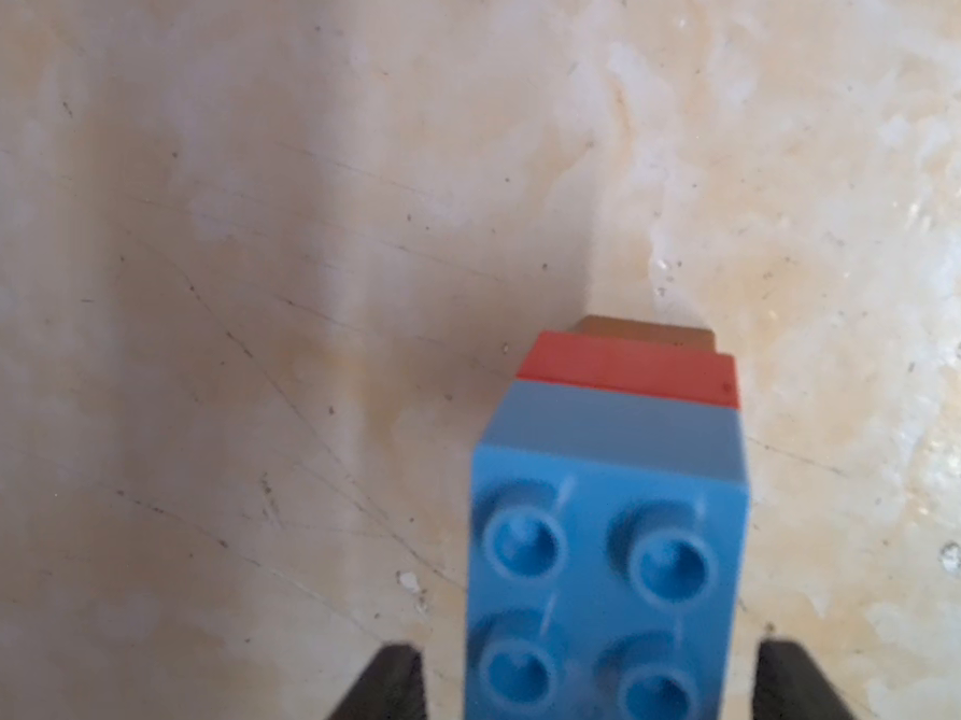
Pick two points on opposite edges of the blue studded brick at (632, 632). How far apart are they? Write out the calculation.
Actual span ≈ 3.0 cm
Endpoints: (466, 626), (730, 636)
Span in the image = sqrt((730 - 466)^2 + (636 - 626)^2) = 264 px
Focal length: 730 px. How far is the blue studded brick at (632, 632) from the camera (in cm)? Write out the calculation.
Distance = focal length * actual span / span in the image = 730 * 3.0 / 264 = 8.3 cm
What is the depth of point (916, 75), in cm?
15.5
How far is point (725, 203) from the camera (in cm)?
16.8
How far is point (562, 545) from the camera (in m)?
0.077
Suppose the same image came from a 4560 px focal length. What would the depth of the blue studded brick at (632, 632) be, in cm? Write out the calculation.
Distance = focal length * actual span / span in the image = 4560 * 3.0 / 264 = 51.8 cm
